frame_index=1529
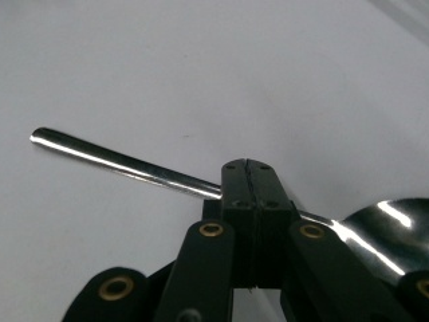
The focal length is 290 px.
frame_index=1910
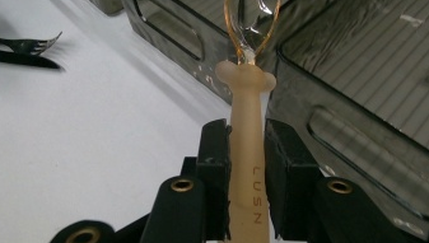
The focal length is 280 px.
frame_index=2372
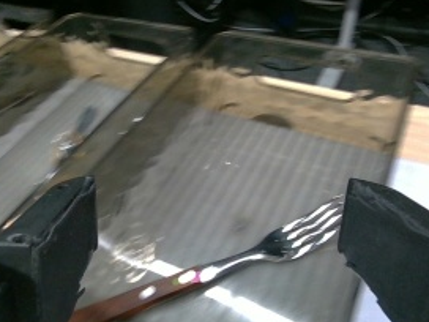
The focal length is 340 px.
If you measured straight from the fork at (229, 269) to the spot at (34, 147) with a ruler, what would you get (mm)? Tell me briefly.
About 234 mm apart.

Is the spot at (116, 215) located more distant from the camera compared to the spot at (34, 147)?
Nope.

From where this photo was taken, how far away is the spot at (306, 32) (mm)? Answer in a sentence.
It's about 1660 mm away.

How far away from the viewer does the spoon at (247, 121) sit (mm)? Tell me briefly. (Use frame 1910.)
Depth: 96 mm.

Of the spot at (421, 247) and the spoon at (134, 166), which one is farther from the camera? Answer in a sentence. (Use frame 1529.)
It would be the spoon at (134, 166).

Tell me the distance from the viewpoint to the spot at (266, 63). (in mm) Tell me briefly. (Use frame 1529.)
Roughly 143 mm.

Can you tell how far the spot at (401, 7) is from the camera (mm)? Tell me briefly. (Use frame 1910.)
Estimated at 275 mm.

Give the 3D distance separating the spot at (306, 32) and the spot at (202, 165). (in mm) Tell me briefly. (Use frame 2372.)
Roughly 1555 mm in a straight line.

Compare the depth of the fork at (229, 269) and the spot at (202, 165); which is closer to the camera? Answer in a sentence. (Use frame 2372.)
The fork at (229, 269) is closer.

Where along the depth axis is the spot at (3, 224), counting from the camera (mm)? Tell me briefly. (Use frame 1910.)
Somewhere near 194 mm.

